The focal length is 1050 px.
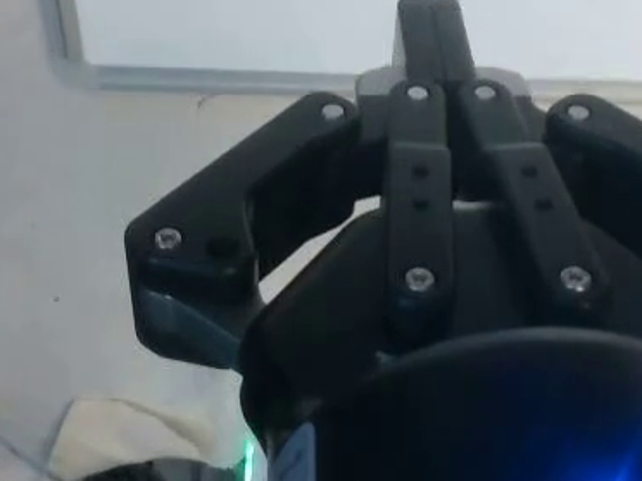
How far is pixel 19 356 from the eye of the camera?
2.574 ft

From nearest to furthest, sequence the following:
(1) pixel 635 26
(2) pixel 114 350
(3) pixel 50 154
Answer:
1. (1) pixel 635 26
2. (3) pixel 50 154
3. (2) pixel 114 350

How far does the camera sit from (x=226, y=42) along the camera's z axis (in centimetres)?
59.0

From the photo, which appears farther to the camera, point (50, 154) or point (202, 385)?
point (202, 385)

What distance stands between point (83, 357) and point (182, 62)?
0.281m

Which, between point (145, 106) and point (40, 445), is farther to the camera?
point (40, 445)

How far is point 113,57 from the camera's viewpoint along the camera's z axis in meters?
0.600

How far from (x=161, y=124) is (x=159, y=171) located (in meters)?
0.037

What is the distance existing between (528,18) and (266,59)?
0.486 ft

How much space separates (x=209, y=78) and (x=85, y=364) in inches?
11.16

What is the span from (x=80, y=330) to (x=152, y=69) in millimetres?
242

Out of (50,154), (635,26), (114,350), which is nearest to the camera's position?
(635,26)

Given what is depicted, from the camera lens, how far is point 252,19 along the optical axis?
579 millimetres

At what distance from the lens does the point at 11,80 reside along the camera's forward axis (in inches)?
24.31

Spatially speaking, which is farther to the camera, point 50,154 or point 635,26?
point 50,154

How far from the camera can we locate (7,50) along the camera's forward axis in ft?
1.979

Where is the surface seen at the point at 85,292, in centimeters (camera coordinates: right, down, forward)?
(-16.6, 3.6, 73.8)

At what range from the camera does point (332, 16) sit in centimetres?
57.7

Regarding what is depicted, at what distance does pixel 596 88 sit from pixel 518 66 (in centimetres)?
4.7

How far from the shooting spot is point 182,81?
0.608 meters

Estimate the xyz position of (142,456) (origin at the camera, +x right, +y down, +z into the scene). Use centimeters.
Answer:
(-14.2, 17.1, 84.2)

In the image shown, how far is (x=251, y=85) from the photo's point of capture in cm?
60.9

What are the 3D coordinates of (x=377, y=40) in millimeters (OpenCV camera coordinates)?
(32, -113, 586)
